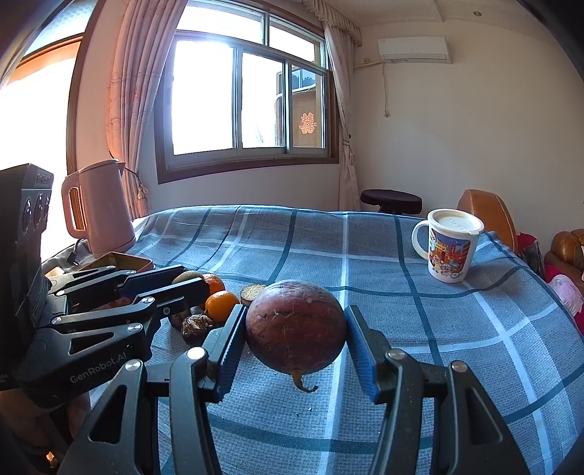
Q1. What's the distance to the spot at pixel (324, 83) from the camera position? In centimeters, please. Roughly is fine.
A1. 186 cm, roughly.

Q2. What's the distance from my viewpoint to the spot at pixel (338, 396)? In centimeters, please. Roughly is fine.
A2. 15 cm or so.

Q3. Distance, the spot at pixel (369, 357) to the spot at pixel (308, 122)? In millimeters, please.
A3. Around 2336 mm.

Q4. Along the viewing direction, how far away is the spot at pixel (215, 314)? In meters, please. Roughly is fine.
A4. 0.23 m or so.

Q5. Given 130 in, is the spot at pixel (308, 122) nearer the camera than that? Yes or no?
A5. Yes.

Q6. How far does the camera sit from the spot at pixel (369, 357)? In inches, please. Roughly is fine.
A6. 3 in or so.

